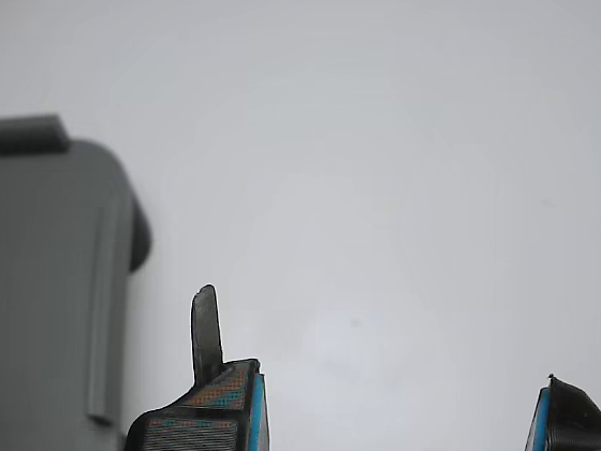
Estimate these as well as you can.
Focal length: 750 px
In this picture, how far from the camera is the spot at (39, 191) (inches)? Depth: 12.3 inches.
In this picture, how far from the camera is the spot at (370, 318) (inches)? Depth: 13.6 inches.
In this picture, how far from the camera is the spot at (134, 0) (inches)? Depth: 17.1 inches.
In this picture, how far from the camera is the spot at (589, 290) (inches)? Depth: 13.7 inches.
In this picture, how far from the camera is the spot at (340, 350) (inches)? Depth: 13.3 inches.
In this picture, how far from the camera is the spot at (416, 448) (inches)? Depth: 12.5 inches.
